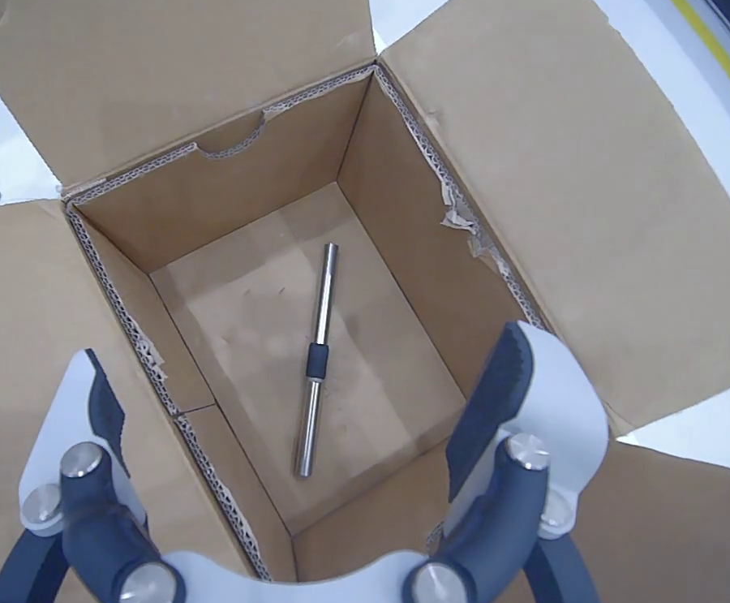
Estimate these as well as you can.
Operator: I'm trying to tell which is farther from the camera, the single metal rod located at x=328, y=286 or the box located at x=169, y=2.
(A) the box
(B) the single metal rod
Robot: (B)
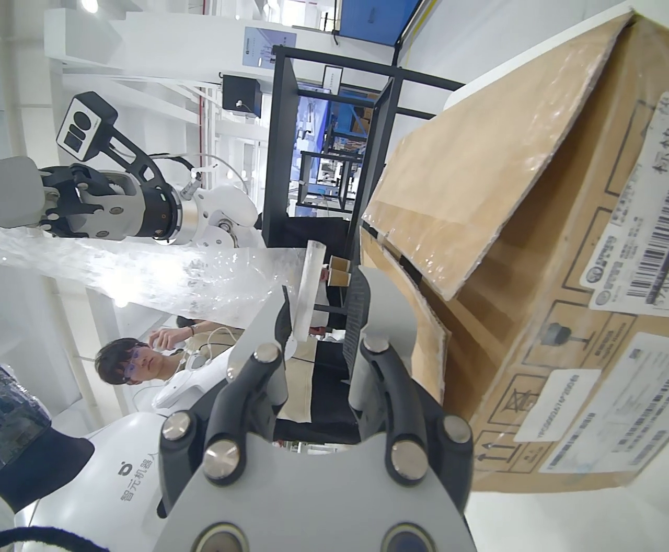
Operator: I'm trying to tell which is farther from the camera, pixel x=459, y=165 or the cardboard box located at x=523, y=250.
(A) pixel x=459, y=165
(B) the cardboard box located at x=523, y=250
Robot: (A)
